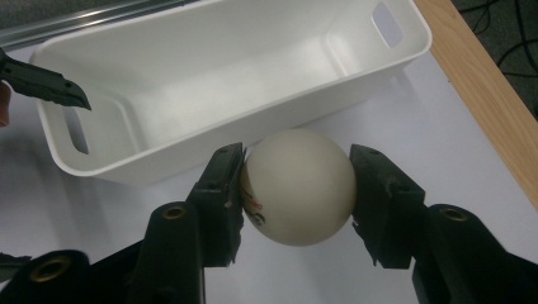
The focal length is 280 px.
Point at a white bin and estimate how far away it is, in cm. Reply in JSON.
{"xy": [190, 136], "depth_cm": 17.4}
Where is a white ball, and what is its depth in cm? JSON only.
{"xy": [298, 186], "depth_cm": 8.2}
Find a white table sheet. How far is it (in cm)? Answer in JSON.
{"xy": [443, 127], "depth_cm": 30.5}
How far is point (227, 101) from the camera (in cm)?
28.4
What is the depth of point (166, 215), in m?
0.069
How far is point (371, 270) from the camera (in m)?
0.258
